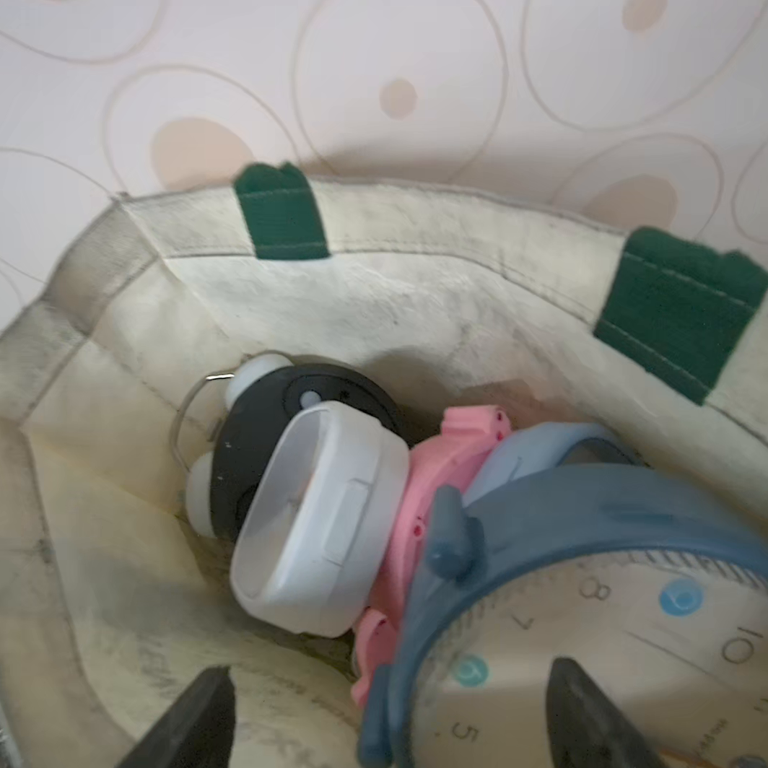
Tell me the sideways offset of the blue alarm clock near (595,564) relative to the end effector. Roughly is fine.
5 centimetres to the right
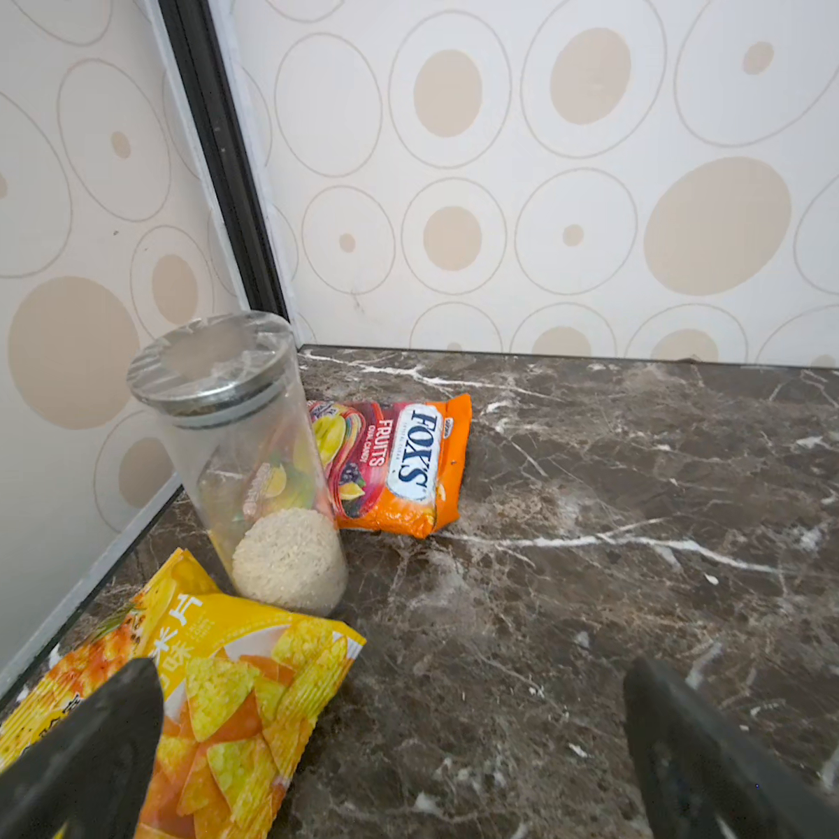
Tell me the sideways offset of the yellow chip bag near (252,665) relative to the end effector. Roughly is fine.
6 centimetres to the left
